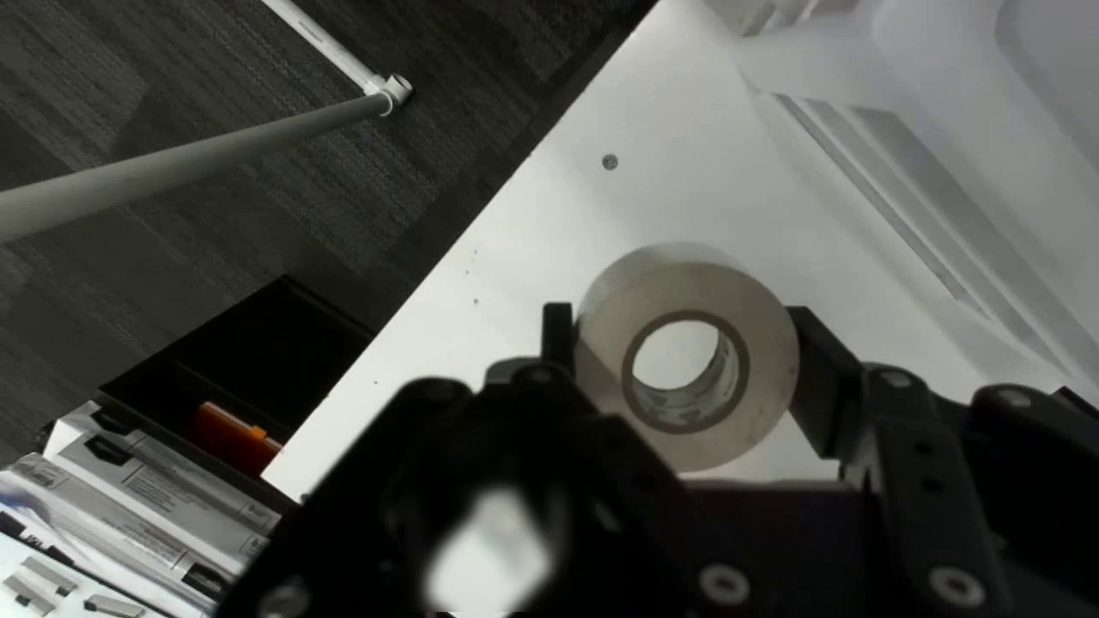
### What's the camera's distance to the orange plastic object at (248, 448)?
about 35.9 inches

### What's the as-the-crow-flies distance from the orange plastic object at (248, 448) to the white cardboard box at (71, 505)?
about 9.6 inches

